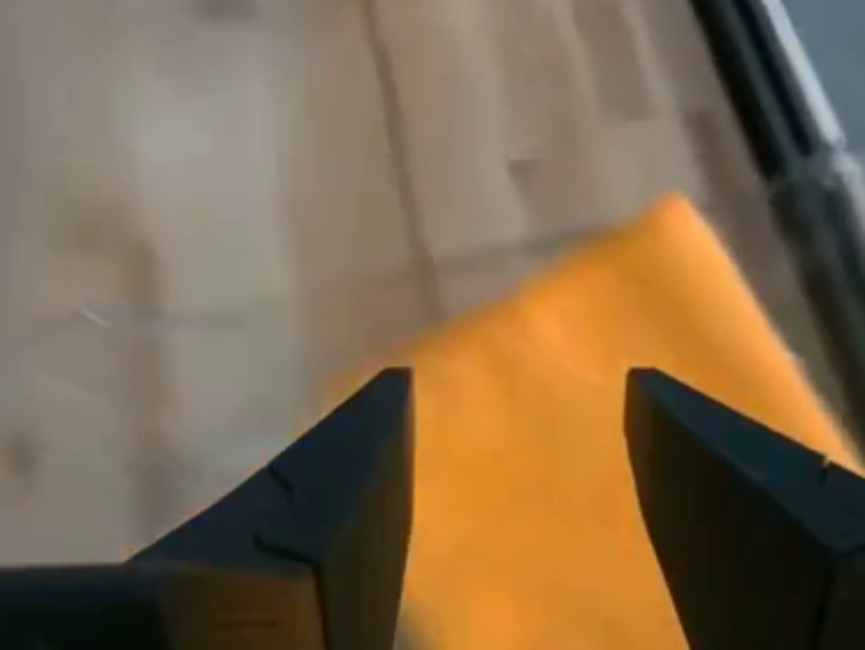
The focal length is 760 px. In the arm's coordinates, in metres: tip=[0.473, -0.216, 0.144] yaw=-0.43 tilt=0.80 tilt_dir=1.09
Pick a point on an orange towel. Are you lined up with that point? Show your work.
Orange towel: pixel (592, 465)
Where the gripper would land if it went straight down: (477, 521)
Error right in the picture ≈ 0.038 m
Error up in the picture ≈ 0.018 m
Picture right, in the arm's axes = (cos(yaw), sin(yaw)) = (cos(-0.43), sin(-0.43)) = (0.909, -0.417)
Picture up, in the arm's axes = (-sin(yaw), cos(yaw)) = (0.417, 0.909)
Move = error right × picture right + error up × picture up = 0.038 × (0.909, -0.417) + 0.018 × (0.417, 0.909) = (0.042, 0.001) m
Goal = tip + move = (0.473, -0.216) + (0.042, 0.001) = (0.515, -0.215) m
Distance to move = √(0.042² + 0.001²) = 0.042 m
Lined up (within 0.02 m)? 0.042 ≥ 0.02, so no
